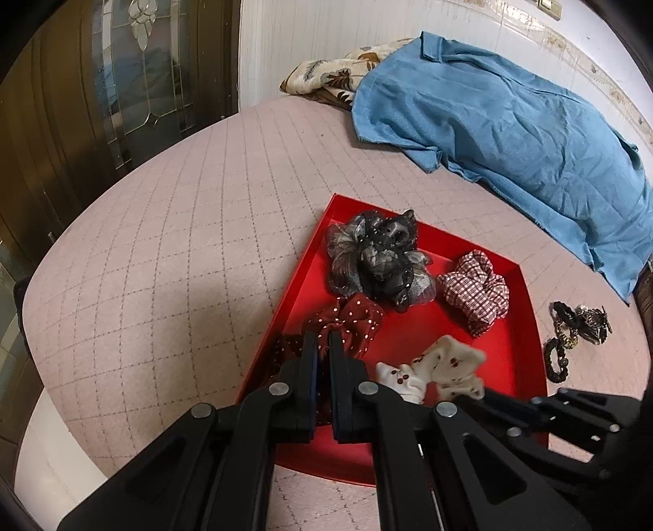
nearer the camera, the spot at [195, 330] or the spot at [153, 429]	the spot at [153, 429]
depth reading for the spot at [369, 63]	47.6 cm
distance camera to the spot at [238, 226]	25.0 cm
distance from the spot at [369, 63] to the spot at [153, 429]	78.6 cm
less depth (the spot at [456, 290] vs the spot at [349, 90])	the spot at [456, 290]
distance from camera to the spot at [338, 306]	16.0 cm
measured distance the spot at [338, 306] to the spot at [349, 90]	55.4 cm
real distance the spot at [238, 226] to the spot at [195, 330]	12.4 cm
